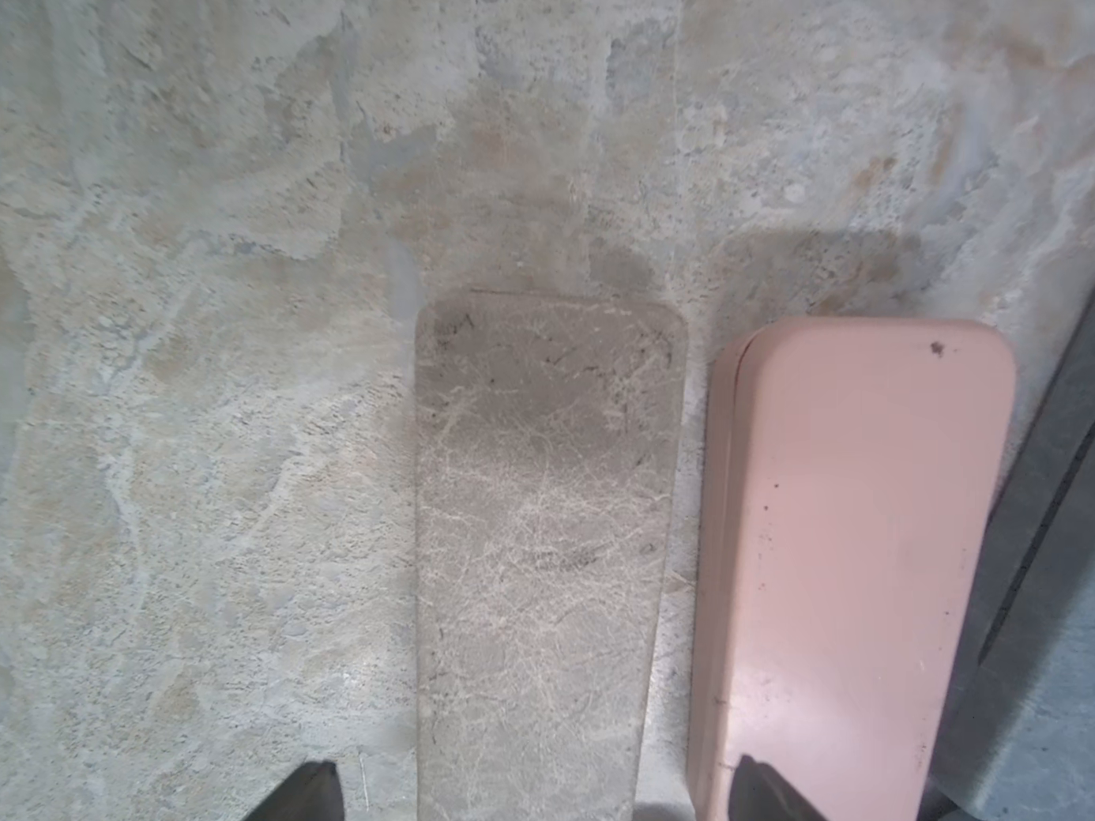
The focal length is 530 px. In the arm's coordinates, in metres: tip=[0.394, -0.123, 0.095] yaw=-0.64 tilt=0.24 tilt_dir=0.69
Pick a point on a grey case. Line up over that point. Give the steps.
Grey case: at (540, 590)
Where the gripper would land: (527, 637)
Offset right in the image ≈ 0.004 m
Offset up in the image ≈ 0.013 m
Image right, in the arm's axes = (cos(yaw), sin(yaw)) = (cos(-0.64), sin(-0.64)) = (0.802, -0.597)
Image up, in the arm's axes = (-sin(yaw), cos(yaw)) = (0.597, 0.802)
Move = offset right × image right + offset up × image up = 0.004 × (0.802, -0.597) + 0.013 × (0.597, 0.802) = (0.011, 0.008) m
Goal = tip + move = (0.394, -0.123) + (0.011, 0.008) = (0.405, -0.115) m
Distance to move = √(0.011² + 0.008²) = 0.014 m
Lined up already (within 0.02 m)? 0.014 < 0.02, so yes
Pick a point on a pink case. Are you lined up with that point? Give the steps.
Pink case: at (844, 574)
Where the gripper would land: (527, 637)
Offset right in the image ≈ 0.081 m
Offset up in the image ≈ 0.018 m
Image right, in the arm's axes = (cos(yaw), sin(yaw)) = (cos(-0.64), sin(-0.64)) = (0.802, -0.597)
Image up, in the arm's axes = (-sin(yaw), cos(yaw)) = (0.597, 0.802)
Move = offset right × image right + offset up × image up = 0.081 × (0.802, -0.597) + 0.018 × (0.597, 0.802) = (0.076, -0.034) m
Goal = tip + move = (0.394, -0.123) + (0.076, -0.034) = (0.470, -0.157) m
Distance to move = √(0.076² + (-0.034)²) = 0.083 m
Lined up (within 0.02 m)? 0.083 ≥ 0.02, so no
